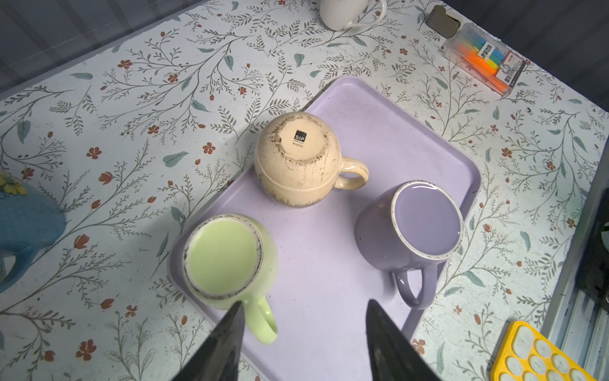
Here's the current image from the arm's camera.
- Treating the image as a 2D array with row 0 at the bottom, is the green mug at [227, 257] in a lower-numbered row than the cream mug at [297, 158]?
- yes
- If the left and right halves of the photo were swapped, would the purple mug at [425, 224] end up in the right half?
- no
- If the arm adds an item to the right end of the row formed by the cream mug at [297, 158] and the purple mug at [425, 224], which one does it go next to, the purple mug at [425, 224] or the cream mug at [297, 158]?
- the purple mug
